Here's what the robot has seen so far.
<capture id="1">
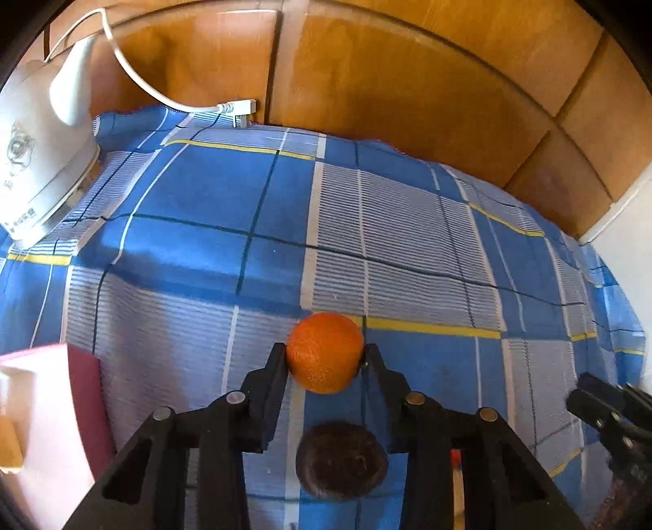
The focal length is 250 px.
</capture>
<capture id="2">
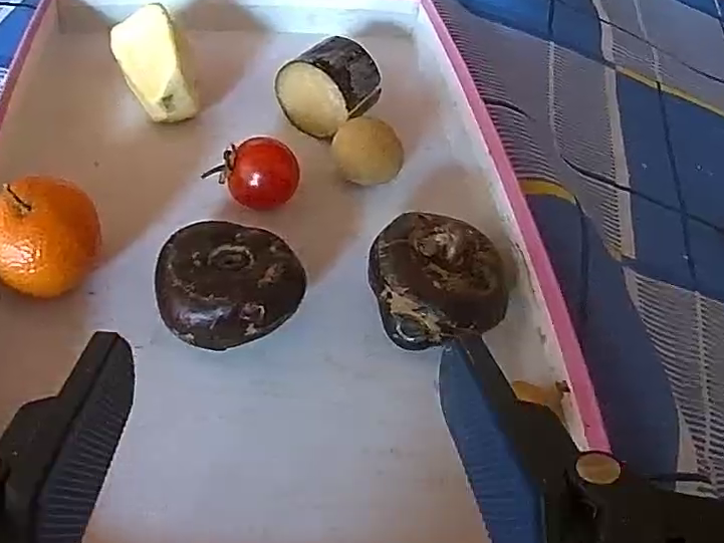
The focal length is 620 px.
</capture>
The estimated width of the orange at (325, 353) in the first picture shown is 0.03 m.
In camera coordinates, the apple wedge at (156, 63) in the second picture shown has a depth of 0.24 m.
